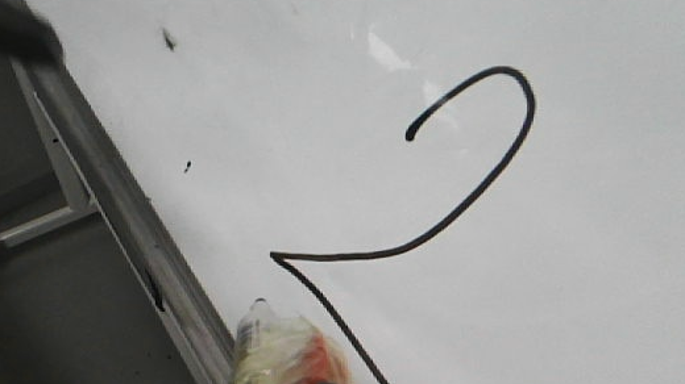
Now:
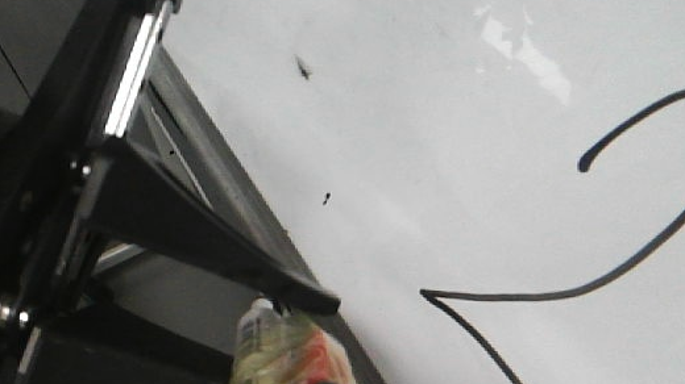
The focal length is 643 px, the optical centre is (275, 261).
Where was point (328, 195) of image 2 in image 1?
[189, 163]
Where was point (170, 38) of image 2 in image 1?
[40, 4]
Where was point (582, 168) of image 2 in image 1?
[409, 138]
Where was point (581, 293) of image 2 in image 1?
[405, 251]
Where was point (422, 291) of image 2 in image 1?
[271, 253]
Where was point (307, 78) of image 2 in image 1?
[172, 49]
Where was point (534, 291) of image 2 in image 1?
[366, 250]
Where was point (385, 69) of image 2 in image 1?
[244, 43]
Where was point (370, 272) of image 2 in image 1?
[226, 238]
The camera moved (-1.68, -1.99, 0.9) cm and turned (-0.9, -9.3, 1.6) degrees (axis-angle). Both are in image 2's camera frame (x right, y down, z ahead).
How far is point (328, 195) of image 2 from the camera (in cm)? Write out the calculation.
Same point in image 1: (189, 163)
Lens distortion: small
With the camera's turn undone = (189, 163) rotated by (0.9, 9.3, -1.6) degrees = (291, 154)
Shift in y = 154 − 195 = -41 px
Pixels from centre = 154 − 261 = -107 px
Depth = (focal length × move down − pixels from centre × move ahead) ÷ shift = (643 × (-1.99) − (-107) × 0.9) ÷ (-41) = (-1279.57 − (-96.3)) ÷ (-41) = -1183.27 ÷ (-41) = 28.9 cm
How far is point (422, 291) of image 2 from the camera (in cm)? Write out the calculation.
Same point in image 1: (271, 253)
Lens distortion: small
With the camera's turn undone = (271, 253) rotated by (0.9, 9.3, -1.6) degrees = (376, 241)
Shift in y = 241 − 291 = -50 px
Pixels from centre = 241 − 261 = -20 px
Depth = (focal length × move down − pixels from centre × move ahead) ÷ shift = (643 × (-1.99) − (-20) × 0.9) ÷ (-50) = (-1279.57 − (-18)) ÷ (-50) = -1261.57 ÷ (-50) = 25.2 cm
